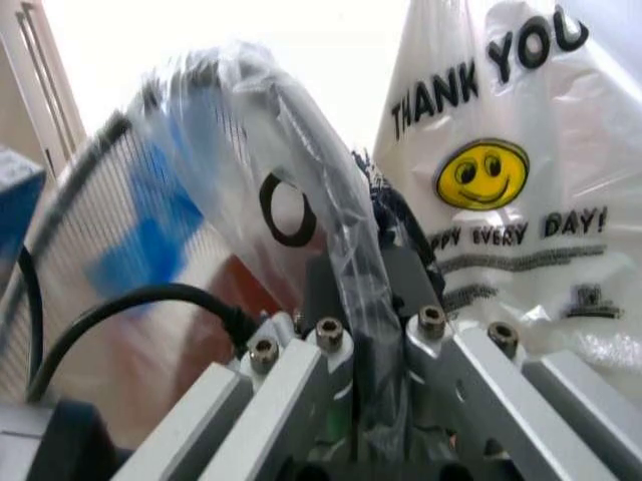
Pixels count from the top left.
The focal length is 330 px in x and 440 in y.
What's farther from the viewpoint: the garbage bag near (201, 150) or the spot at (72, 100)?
The spot at (72, 100) sits farther back.
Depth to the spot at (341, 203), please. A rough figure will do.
It's about 10 centimeters away.
